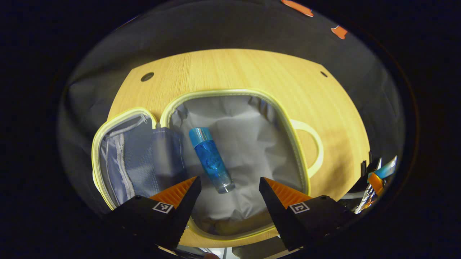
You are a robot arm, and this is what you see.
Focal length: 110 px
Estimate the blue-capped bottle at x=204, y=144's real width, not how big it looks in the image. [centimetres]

Maybe 3.7 cm.

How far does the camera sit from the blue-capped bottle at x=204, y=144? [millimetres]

It's about 200 mm away.

